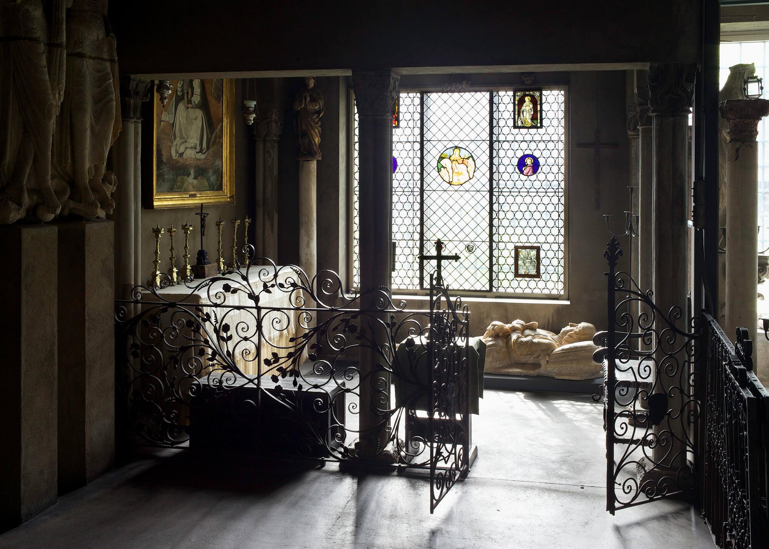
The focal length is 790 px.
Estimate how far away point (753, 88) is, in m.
7.820
